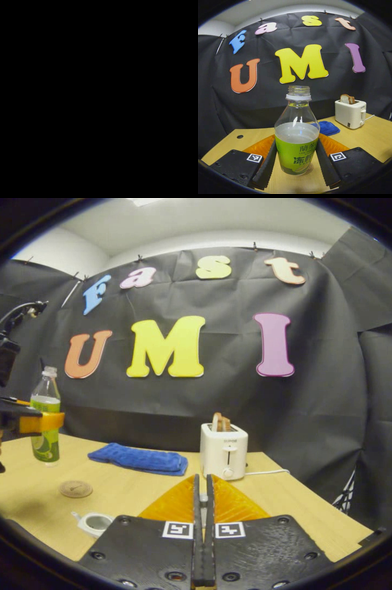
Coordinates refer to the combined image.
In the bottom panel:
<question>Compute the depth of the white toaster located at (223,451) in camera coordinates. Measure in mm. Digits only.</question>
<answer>436</answer>
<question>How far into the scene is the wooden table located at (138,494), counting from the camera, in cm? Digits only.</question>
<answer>34.8</answer>
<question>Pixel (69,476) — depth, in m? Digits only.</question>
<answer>0.358</answer>
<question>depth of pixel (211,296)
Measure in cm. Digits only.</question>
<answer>72.4</answer>
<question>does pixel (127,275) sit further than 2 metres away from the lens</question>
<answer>No</answer>
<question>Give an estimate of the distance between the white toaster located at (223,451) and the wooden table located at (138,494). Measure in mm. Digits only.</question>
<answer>258</answer>
